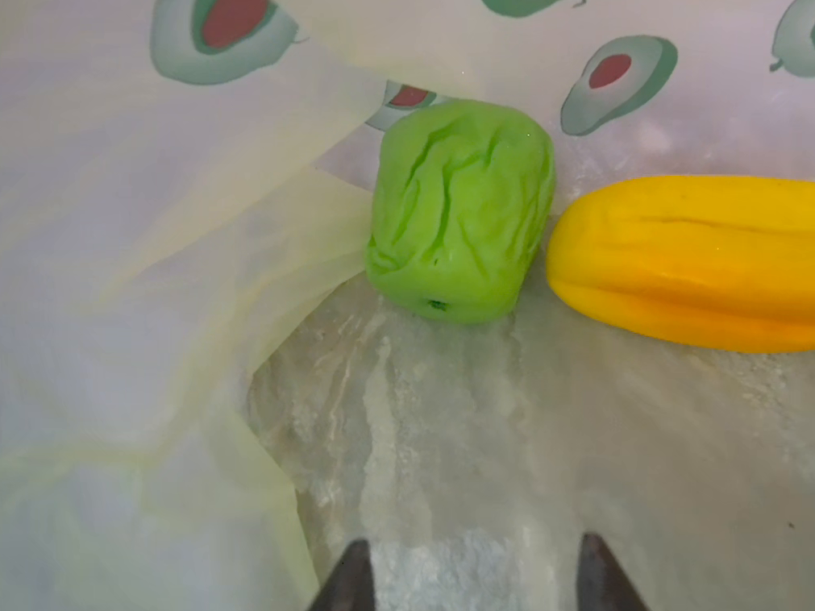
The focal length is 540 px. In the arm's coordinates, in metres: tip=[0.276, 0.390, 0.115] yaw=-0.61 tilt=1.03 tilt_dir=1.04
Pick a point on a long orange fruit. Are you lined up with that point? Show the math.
Long orange fruit: at (742, 263)
Spot straight below the gripper: (509, 590)
Gap right in the picture ≈ 0.082 m
Gap up in the picture ≈ 0.082 m
Picture right, in the arm's axes = (cos(yaw), sin(yaw)) = (cos(-0.61), sin(-0.61)) = (0.820, -0.573)
Picture up, in the arm's axes = (-sin(yaw), cos(yaw)) = (0.573, 0.820)
Move = gap right × picture right + gap up × picture up = 0.082 × (0.820, -0.573) + 0.082 × (0.573, 0.820) = (0.114, 0.020) m
Goal = tip + move = (0.276, 0.390) + (0.114, 0.020) = (0.390, 0.410) m
Distance to move = √(0.114² + 0.020²) = 0.116 m
Lined up (within 0.02 m)? 0.116 ≥ 0.02, so no
